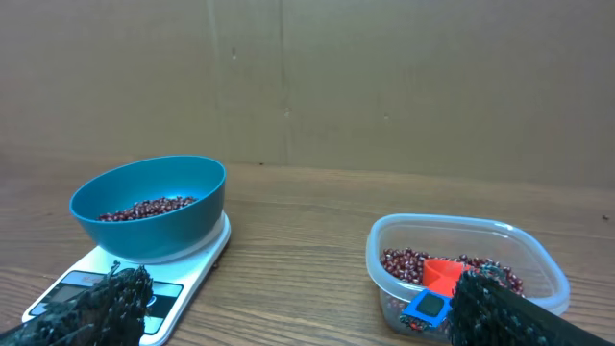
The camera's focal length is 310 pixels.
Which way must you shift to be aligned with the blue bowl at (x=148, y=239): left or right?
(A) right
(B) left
B

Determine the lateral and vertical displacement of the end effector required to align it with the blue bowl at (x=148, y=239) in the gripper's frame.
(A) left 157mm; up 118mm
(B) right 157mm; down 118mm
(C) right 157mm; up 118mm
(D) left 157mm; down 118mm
D

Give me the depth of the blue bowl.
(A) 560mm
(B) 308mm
B

